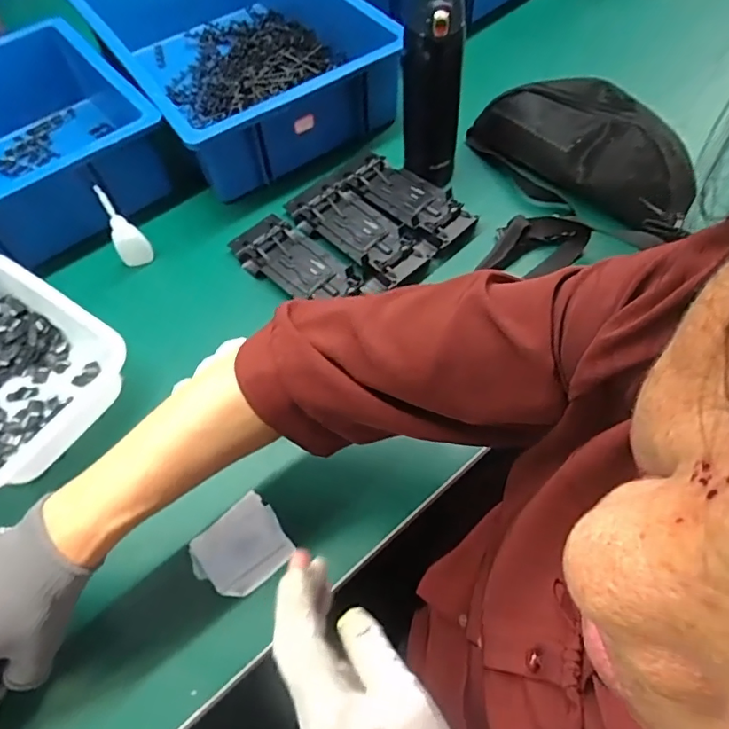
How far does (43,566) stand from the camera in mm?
340

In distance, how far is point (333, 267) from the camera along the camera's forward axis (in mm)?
591

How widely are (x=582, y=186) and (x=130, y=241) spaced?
1.717 ft

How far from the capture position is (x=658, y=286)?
24.2 cm

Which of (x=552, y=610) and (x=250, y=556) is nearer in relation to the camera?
(x=552, y=610)

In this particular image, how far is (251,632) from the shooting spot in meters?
0.433

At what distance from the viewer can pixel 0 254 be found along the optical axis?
57.3 cm

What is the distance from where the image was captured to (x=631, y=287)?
0.250 m

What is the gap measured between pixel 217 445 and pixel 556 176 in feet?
1.666

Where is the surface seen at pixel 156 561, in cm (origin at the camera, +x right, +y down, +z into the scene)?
(-17.8, 16.9, 45.7)

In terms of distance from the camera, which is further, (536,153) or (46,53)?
(46,53)

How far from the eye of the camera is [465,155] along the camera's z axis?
690 mm

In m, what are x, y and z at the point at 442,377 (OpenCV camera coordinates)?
(0.046, 0.008, 0.317)

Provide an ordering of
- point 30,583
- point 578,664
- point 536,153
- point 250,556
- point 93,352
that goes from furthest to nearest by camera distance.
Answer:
point 536,153 > point 93,352 > point 250,556 > point 30,583 > point 578,664

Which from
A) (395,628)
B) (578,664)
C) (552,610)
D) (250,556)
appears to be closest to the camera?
(578,664)

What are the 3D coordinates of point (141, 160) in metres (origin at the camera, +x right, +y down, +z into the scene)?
(-0.266, -0.244, 0.638)

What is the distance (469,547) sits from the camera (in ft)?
1.613

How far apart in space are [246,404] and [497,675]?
23.8 cm

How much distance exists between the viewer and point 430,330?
1.048 ft

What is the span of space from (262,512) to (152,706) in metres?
0.167

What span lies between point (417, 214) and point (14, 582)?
1.680 feet

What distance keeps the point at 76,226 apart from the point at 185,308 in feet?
0.508

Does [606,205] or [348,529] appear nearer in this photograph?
[348,529]
